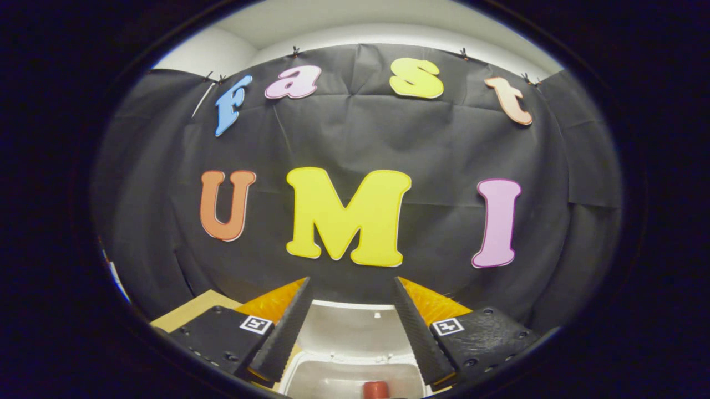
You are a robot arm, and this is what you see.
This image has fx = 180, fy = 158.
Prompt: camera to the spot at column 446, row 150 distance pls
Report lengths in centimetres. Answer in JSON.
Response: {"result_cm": 45.0}

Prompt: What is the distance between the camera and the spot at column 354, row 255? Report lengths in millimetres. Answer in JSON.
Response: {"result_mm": 491}

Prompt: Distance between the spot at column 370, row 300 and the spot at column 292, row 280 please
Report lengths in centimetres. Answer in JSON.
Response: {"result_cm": 26.4}

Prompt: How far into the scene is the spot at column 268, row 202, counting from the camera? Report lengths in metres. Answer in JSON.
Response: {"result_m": 0.518}

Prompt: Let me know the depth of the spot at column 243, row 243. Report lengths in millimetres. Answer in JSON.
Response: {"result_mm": 523}

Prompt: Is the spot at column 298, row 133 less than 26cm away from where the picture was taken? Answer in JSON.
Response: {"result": false}

